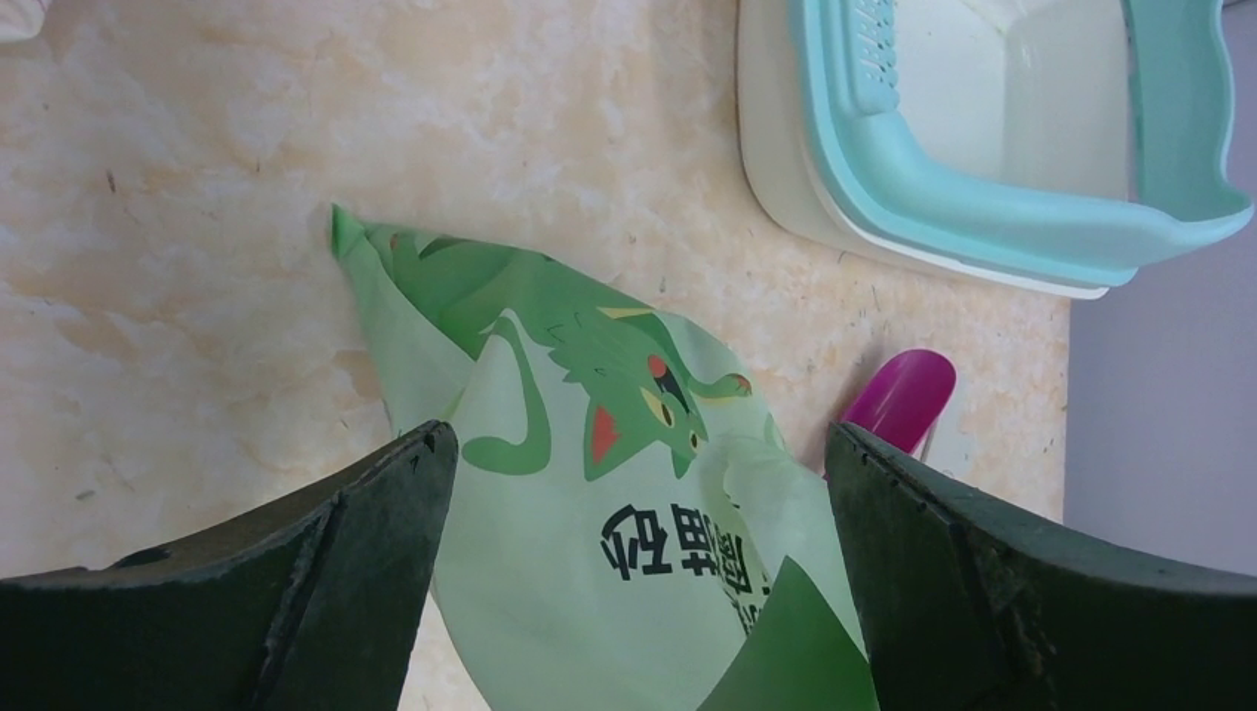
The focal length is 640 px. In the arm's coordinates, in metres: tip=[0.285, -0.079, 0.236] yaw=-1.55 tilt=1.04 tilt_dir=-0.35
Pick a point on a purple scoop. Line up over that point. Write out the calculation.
Purple scoop: at (897, 408)
Going straight down, the gripper lands at: (511, 424)
Offset right in the image ≈ 0.365 m
Offset up in the image ≈ 0.001 m
Image right, in the arm's axes = (cos(yaw), sin(yaw)) = (cos(-1.55), sin(-1.55)) = (0.021, -1.000)
Image up, in the arm's axes = (-sin(yaw), cos(yaw)) = (1.000, 0.021)
Move = offset right × image right + offset up × image up = 0.365 × (0.021, -1.000) + 0.001 × (1.000, 0.021) = (0.009, -0.365) m
Goal = tip + move = (0.285, -0.079) + (0.009, -0.365) = (0.294, -0.444) m
Distance to move = √(0.009² + (-0.365)²) = 0.365 m
Lined up already (within 0.02 m)? 0.365 ≥ 0.02, so no
